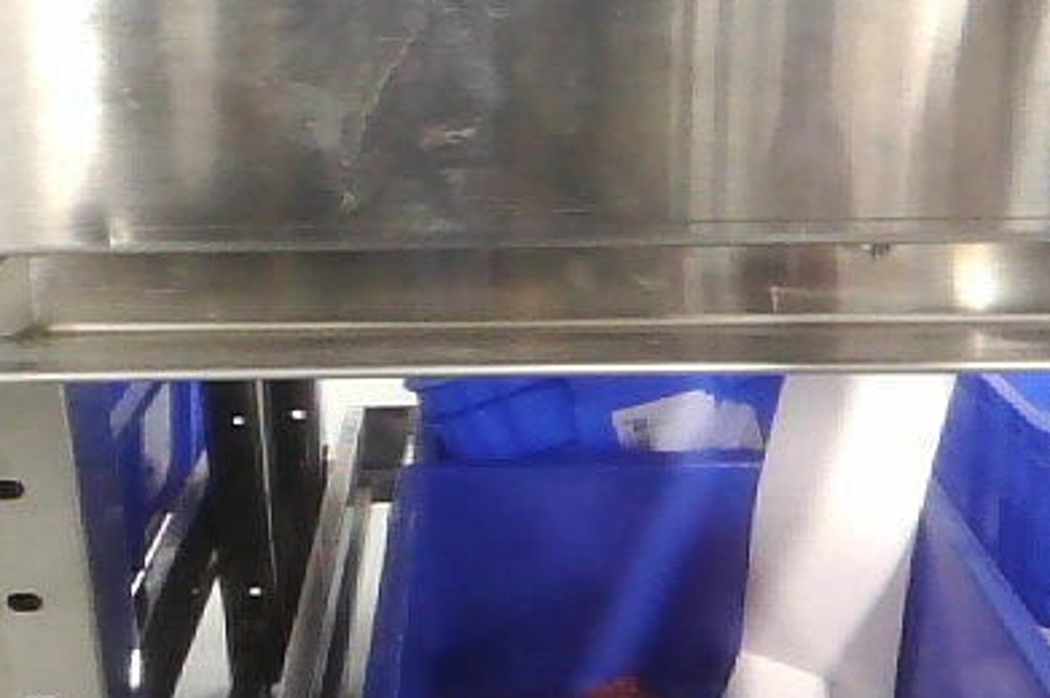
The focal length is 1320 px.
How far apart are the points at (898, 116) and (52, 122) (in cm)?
18.1
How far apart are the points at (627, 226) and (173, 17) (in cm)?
10.7
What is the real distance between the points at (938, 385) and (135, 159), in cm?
68.4
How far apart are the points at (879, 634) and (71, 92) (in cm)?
73.7
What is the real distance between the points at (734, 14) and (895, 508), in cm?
64.3
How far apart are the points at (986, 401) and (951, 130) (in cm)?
88.2
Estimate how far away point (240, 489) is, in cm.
127.3
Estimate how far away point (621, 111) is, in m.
0.283
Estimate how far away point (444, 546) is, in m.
0.916
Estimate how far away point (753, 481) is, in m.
0.892
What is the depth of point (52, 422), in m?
0.463
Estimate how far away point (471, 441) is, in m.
0.942
